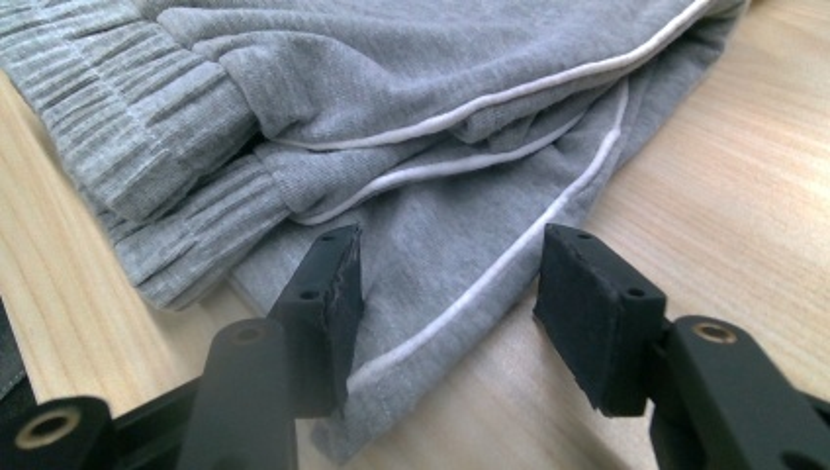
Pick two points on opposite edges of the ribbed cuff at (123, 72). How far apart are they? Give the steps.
Physical size ≈ 4.1 cm
Edge pixels: (50, 132), (168, 36)
Apparent size = √((168 - 50)² + (132 - 36)²) = 152 px
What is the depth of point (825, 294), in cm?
10.3
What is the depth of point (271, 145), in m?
0.114
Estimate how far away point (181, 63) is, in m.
0.112
